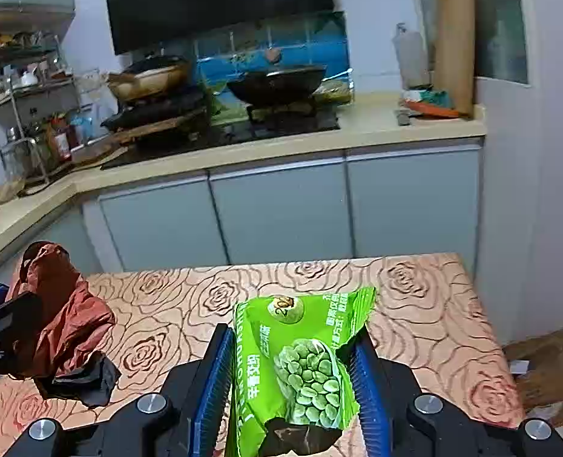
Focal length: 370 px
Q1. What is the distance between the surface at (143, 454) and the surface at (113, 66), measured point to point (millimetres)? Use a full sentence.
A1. From the surface at (143, 454) to the surface at (113, 66) it is 1635 mm.

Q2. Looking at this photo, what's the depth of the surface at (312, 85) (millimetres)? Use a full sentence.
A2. From the viewpoint of this photo, the surface at (312, 85) is 1088 mm away.

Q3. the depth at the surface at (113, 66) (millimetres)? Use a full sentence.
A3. The photo places the surface at (113, 66) at a depth of 1354 mm.

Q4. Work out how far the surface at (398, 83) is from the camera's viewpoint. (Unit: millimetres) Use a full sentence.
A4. In this image, the depth of the surface at (398, 83) is roughly 1329 mm.

